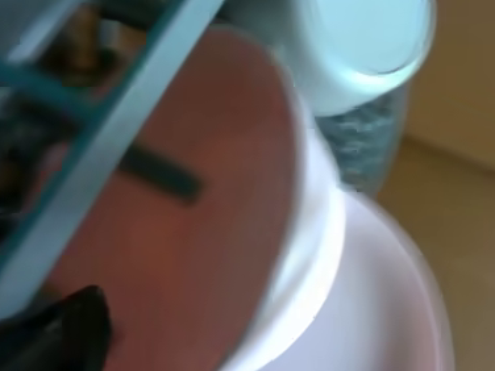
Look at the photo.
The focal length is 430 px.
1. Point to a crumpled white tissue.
Not in this picture
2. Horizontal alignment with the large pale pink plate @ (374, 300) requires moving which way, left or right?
Right
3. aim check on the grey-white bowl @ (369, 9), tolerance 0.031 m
Nope
